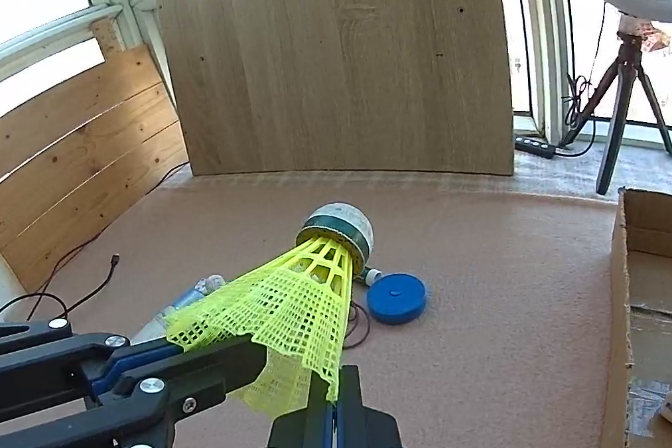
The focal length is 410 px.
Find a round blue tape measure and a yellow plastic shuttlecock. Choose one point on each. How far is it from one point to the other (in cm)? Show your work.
Round blue tape measure: at (396, 298), depth ≈ 33.1 cm
Yellow plastic shuttlecock: at (292, 304), depth ≈ 12.0 cm
Difference in the image plane ≈ 6.4 cm
Depth difference = 33.1 - 12.0 = 21.1 cm
Straight-line distance = √(difference in the image plane² + depth difference²) = √(6.4² + 21.1²) = 22.0 cm
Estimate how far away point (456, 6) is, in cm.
38.8
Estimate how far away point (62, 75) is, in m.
0.555
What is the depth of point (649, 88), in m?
0.357
